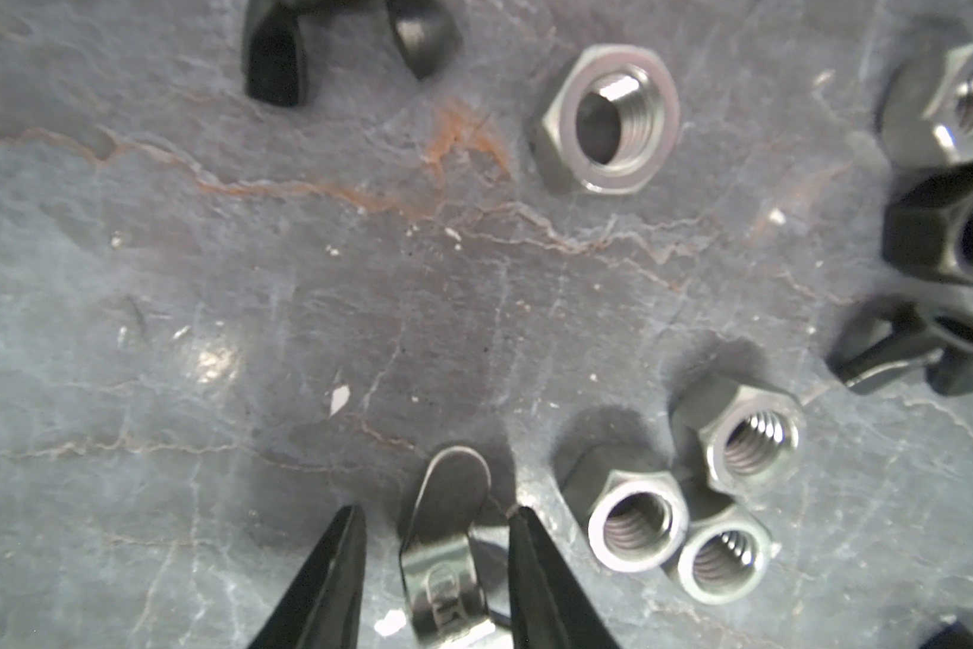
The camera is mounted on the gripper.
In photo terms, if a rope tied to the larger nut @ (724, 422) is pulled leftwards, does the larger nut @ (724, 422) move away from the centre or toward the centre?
Toward the centre.
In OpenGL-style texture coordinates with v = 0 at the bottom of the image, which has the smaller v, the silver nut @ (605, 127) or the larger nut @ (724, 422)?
The larger nut.
